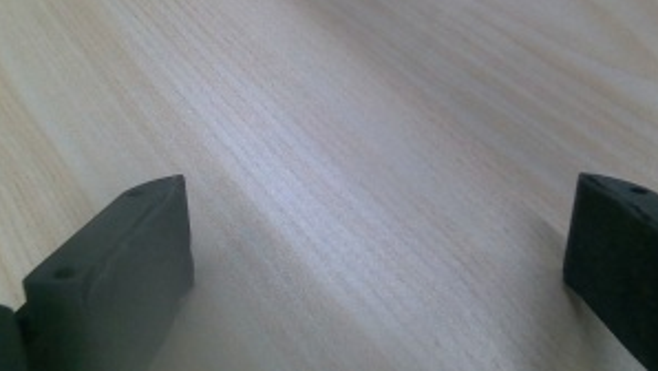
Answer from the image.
Between the spot at pixel (617, 186) and the spot at pixel (349, 124), the object deeper in the scene is the spot at pixel (349, 124).
The spot at pixel (299, 51) appears at a camera distance of 13 cm.
Between the spot at pixel (47, 325) and the spot at pixel (352, 14), the one that comes first in depth is the spot at pixel (47, 325).
The spot at pixel (149, 290) has a depth from the camera of 7 cm.
The photo places the spot at pixel (16, 182) at a depth of 11 cm.
